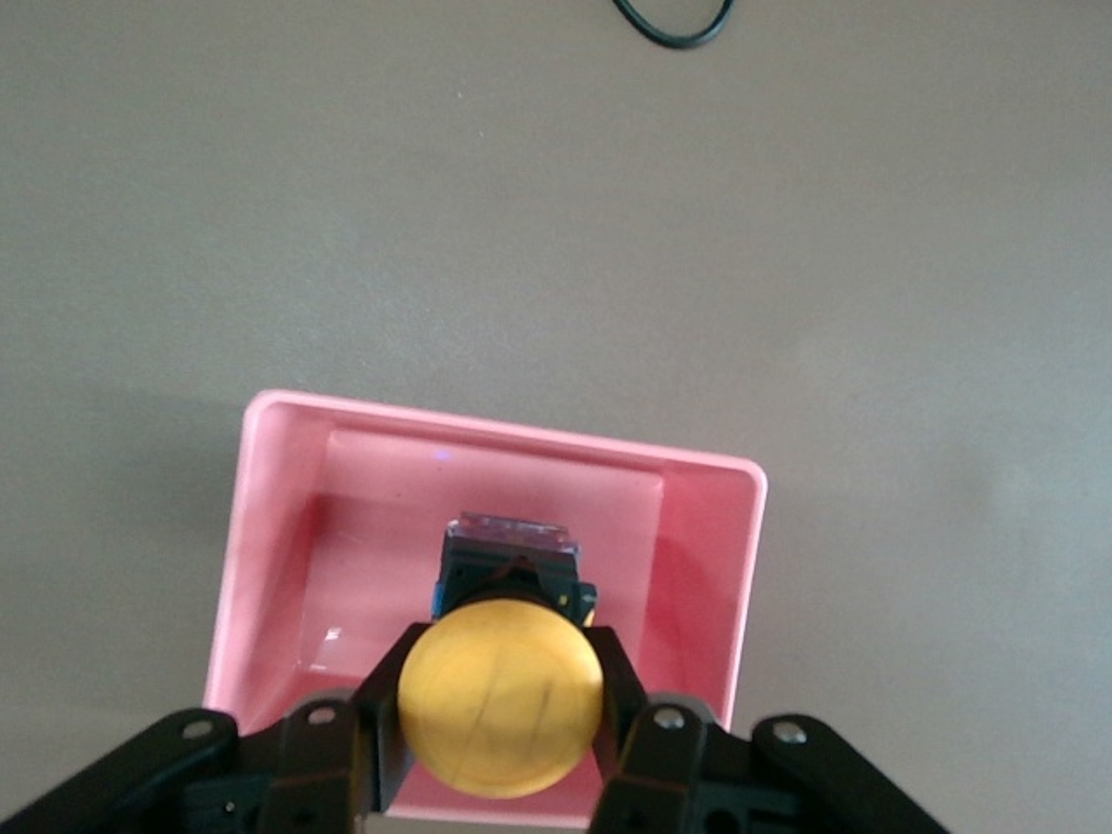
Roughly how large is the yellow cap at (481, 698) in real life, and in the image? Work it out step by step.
Actual span: about 3.7 cm
Edges: (400, 698), (600, 698)
Span in the image = 600 - 400 = 200 px
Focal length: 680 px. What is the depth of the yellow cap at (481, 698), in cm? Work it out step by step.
Depth = focal length * actual span / span in the image = 680 * 3.7 / 200 = 12.6 cm
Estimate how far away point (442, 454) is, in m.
0.25
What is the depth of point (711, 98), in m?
0.26
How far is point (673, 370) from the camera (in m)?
0.26
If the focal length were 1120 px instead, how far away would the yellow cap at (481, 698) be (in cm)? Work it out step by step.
Depth = focal length * actual span / span in the image = 1120 * 3.7 / 200 = 20.7 cm
